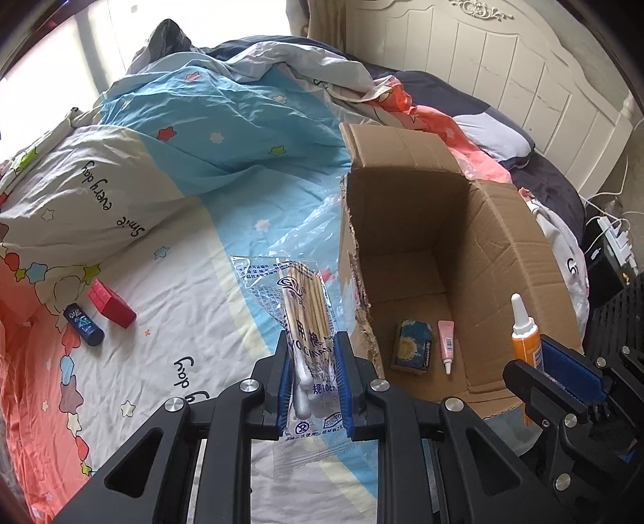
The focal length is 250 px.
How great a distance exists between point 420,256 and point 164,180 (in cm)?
46.2

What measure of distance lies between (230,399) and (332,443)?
244 mm

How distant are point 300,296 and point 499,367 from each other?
0.243 meters

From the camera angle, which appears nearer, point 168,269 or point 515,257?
point 515,257

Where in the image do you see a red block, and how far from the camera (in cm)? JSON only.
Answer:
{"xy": [111, 303], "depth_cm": 28.5}

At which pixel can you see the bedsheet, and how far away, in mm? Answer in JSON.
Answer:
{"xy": [189, 283], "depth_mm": 366}

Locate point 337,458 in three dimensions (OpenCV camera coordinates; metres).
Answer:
(0.029, 0.218, 0.239)

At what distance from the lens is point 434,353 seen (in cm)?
29.1

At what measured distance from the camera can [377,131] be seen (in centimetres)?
26.0

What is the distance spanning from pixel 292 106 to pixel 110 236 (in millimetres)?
451

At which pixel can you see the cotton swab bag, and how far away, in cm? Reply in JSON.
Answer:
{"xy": [308, 317], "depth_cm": 12.6}

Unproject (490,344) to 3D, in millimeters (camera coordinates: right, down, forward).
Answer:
(205, 79, 226)

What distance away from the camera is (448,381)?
27.1 cm

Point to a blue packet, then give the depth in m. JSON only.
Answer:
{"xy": [413, 346], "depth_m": 0.276}

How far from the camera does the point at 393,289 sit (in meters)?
0.340

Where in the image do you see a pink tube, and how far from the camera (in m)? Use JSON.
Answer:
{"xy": [446, 346], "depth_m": 0.283}

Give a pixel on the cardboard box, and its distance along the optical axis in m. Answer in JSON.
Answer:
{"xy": [519, 258], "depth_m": 0.182}

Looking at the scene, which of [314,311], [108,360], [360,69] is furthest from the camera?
[360,69]

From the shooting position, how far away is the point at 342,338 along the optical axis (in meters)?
0.114

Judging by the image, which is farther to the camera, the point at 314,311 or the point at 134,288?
the point at 134,288

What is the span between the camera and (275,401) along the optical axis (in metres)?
0.074

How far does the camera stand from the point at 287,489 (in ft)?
0.719

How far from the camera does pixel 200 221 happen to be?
43.3cm
